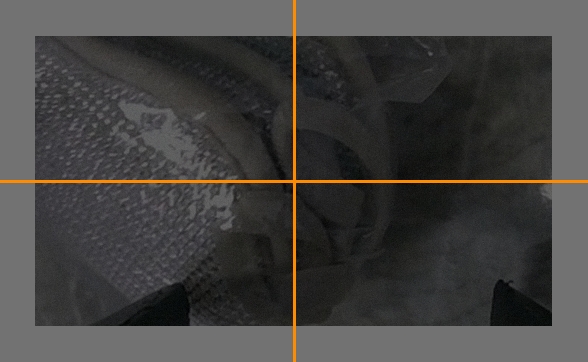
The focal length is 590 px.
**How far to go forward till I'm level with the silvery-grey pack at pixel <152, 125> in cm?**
1.7 cm.

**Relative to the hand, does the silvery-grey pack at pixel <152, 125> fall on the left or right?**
Left.

